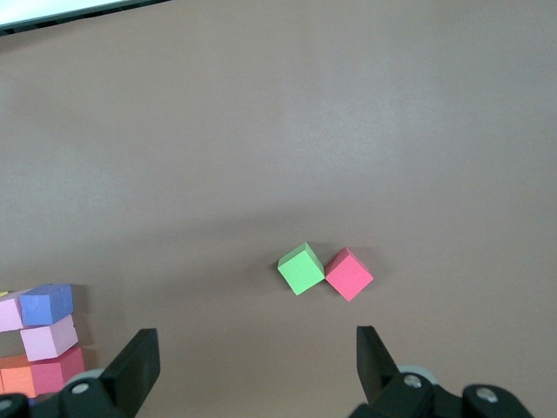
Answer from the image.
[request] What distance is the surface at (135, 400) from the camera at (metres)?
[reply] About 0.125 metres
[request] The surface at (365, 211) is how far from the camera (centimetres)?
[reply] About 61.8 centimetres
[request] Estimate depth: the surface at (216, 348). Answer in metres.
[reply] About 0.669 metres
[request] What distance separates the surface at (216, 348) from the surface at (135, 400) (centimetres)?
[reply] About 58.6 centimetres
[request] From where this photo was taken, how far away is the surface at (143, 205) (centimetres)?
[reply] About 64.3 centimetres
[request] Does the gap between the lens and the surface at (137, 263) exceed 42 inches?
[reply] Nope
